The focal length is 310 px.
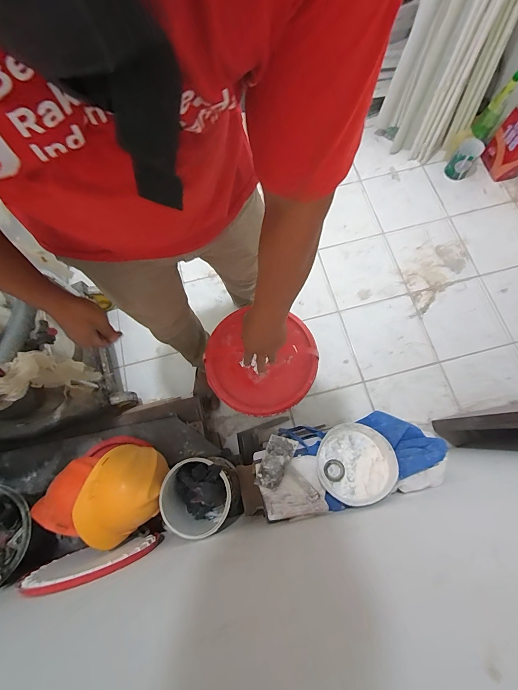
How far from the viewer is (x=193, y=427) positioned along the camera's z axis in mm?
1062

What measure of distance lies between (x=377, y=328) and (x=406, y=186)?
30.40 inches

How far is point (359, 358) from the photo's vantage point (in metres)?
1.228

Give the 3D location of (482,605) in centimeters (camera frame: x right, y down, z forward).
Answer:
(42.3, 49.3, 58.3)

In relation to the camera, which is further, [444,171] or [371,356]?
[444,171]

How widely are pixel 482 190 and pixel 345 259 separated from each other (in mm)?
818

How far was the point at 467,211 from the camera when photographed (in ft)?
4.821

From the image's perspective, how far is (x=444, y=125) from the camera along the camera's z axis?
4.611 feet

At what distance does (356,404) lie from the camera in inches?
46.56

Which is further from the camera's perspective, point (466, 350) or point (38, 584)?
point (466, 350)

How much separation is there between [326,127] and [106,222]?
26.9cm

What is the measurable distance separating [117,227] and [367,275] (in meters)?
1.124

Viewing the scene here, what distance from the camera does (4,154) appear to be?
8.30 inches

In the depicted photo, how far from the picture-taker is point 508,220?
4.604 ft

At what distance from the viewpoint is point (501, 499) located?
632 mm

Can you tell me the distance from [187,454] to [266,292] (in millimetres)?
757

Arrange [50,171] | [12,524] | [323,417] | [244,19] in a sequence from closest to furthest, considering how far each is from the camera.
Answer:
1. [244,19]
2. [50,171]
3. [12,524]
4. [323,417]

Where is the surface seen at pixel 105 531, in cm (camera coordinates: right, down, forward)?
(-37.3, 45.4, 74.8)

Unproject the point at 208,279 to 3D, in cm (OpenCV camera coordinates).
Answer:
(-22.3, -29.0, 136.5)

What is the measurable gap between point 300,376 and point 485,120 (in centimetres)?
158.0

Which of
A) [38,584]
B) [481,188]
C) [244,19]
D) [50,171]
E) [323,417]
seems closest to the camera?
[244,19]

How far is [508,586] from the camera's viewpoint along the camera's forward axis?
57.0 cm
